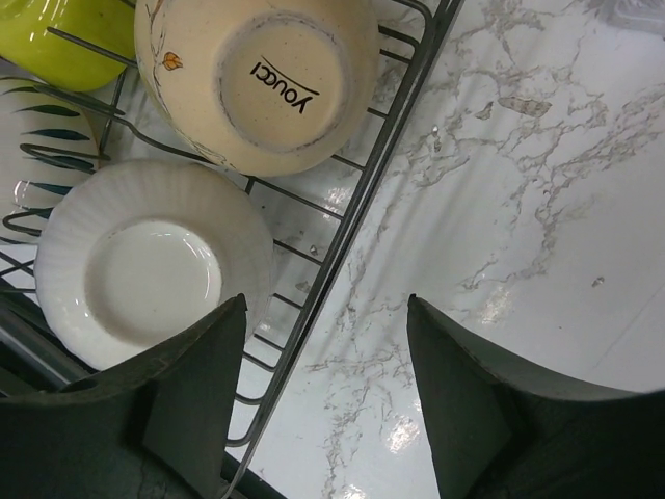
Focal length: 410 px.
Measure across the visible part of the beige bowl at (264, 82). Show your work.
Real size ≈ 9.0 cm
Opposite edges: (149, 88), (373, 88)
Size in the image = 373 − 149 = 224 px
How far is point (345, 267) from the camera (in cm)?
25.8
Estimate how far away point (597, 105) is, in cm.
21.4
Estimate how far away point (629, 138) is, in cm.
21.2
